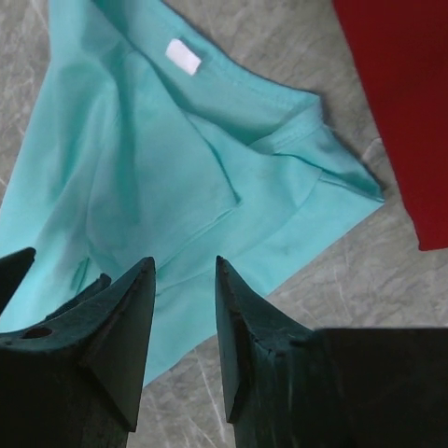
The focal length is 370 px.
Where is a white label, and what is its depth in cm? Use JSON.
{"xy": [184, 58], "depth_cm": 24.3}
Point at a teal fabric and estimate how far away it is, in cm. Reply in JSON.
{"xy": [147, 158], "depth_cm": 29.5}
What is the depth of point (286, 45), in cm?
22.9
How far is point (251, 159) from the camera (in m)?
0.244
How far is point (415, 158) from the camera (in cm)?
21.1
